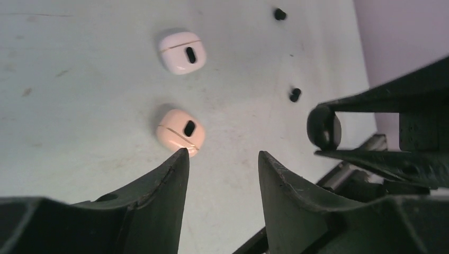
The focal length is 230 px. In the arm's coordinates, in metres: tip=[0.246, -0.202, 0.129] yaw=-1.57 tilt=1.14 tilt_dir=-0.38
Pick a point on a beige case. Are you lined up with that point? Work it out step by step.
Beige case: pixel (173, 137)
Spot straight below the gripper: (151, 154)
Error right in the picture ≈ 0.015 m
Error up in the picture ≈ 0.017 m
Picture right, in the arm's axes = (cos(yaw), sin(yaw)) = (cos(-1.57), sin(-1.57)) = (0.001, -1.000)
Picture up, in the arm's axes = (-sin(yaw), cos(yaw)) = (1.000, 0.001)
Move = error right × picture right + error up × picture up = 0.015 × (0.001, -1.000) + 0.017 × (1.000, 0.001) = (0.017, -0.015) m
Goal = tip + move = (0.246, -0.202) + (0.017, -0.015) = (0.263, -0.217) m
Length of the move = √(0.017² + (-0.015)²) = 0.023 m
Lined up (within 0.02 m)? 0.023 ≥ 0.02, so no
